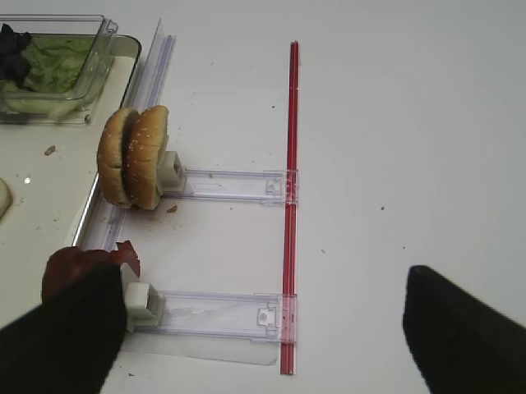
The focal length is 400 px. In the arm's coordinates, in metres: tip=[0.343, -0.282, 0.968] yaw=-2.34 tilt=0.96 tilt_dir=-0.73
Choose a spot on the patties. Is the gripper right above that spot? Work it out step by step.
Patties: at (75, 264)
Going straight down, the gripper lands at: (278, 389)
Error right in the image ≈ -0.143 m
Error up in the image ≈ 0.073 m
Image right, in the arm's axes = (cos(yaw), sin(yaw)) = (cos(-2.34), sin(-2.34)) = (-0.696, -0.718)
Image up, in the arm's axes = (-sin(yaw), cos(yaw)) = (0.718, -0.696)
Move = error right × image right + error up × image up = -0.143 × (-0.696, -0.718) + 0.073 × (0.718, -0.696) = (0.152, 0.052) m
Target = tip + move = (0.343, -0.282) + (0.152, 0.052) = (0.495, -0.230) m
Distance to move = √(0.152² + 0.052²) = 0.161 m
Lined up (within 0.02 m)? 0.161 ≥ 0.02, so no
